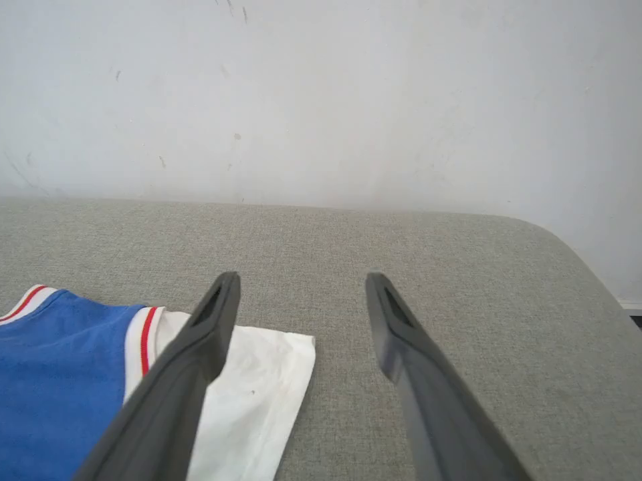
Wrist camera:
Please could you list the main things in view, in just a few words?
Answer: Gripper fingers, blue and white garment, grey fabric surface, white wall
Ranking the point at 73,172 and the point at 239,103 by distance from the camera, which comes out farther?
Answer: the point at 73,172
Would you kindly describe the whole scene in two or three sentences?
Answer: A blue and white garment with red-striped white trim lies on a grey fabric-covered surface at the lower left. Two dark gripper fingers reach in from the bottom of the view, one of them in front of the garment. Behind the surface is a plain white wall with a few small marks on it.
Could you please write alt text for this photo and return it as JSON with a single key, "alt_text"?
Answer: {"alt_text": "Two dark gripper fingers above a grey fabric surface, with a blue and white garment with red-striped trim at the lower left and a white wall behind."}
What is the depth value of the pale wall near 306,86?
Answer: 0.431 metres
